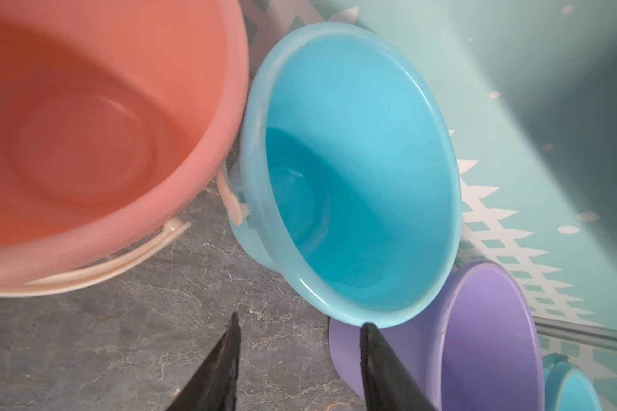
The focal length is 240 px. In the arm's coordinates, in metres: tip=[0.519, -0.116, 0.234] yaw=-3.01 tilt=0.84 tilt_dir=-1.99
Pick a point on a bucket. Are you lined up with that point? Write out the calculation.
Bucket: at (314, 177)
Where the gripper would land, going straight down: (297, 343)
Gap right in the picture ≈ 0.148 m
Gap up in the picture ≈ 0.153 m
Picture right, in the arm's axes = (cos(yaw), sin(yaw)) = (cos(-3.01), sin(-3.01)) = (-0.991, -0.131)
Picture up, in the arm's axes = (-sin(yaw), cos(yaw)) = (0.131, -0.991)
Move = gap right × picture right + gap up × picture up = 0.148 × (-0.991, -0.131) + 0.153 × (0.131, -0.991) = (-0.127, -0.171) m
Goal = tip + move = (0.519, -0.116) + (-0.127, -0.171) = (0.392, -0.287) m
Length of the move = √((-0.127)² + (-0.171)²) = 0.213 m
Lined up (within 0.02 m)? 0.213 ≥ 0.02, so no
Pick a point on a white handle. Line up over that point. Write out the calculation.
White handle: at (238, 210)
Where the gripper would land, going straight down: (297, 343)
Gap right in the picture ≈ -0.011 m
Gap up in the picture ≈ 0.059 m
Picture right, in the arm's axes = (cos(yaw), sin(yaw)) = (cos(-3.01), sin(-3.01)) = (-0.991, -0.131)
Picture up, in the arm's axes = (-sin(yaw), cos(yaw)) = (0.131, -0.991)
Move = gap right × picture right + gap up × picture up = -0.011 × (-0.991, -0.131) + 0.059 × (0.131, -0.991) = (0.019, -0.057) m
Goal = tip + move = (0.519, -0.116) + (0.019, -0.057) = (0.538, -0.173) m
Length of the move = √(0.019² + (-0.057)²) = 0.060 m
Lined up before the move (within 0.02 m)? 0.060 ≥ 0.02, so no
